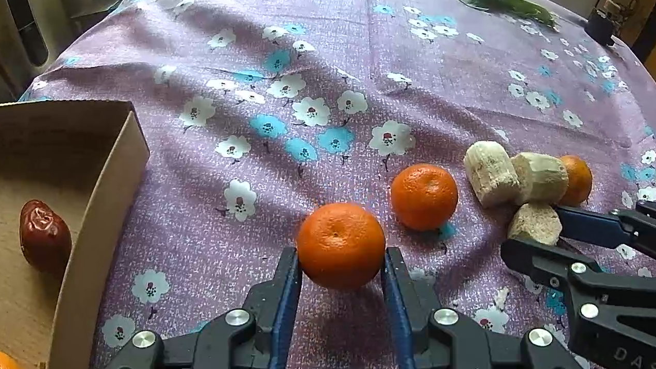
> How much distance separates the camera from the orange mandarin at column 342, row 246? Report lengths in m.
0.108 m
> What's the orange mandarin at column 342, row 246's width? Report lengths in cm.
3.3 cm
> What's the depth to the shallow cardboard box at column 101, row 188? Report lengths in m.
0.110 m
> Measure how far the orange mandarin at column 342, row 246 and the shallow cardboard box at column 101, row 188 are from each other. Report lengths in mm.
108 mm
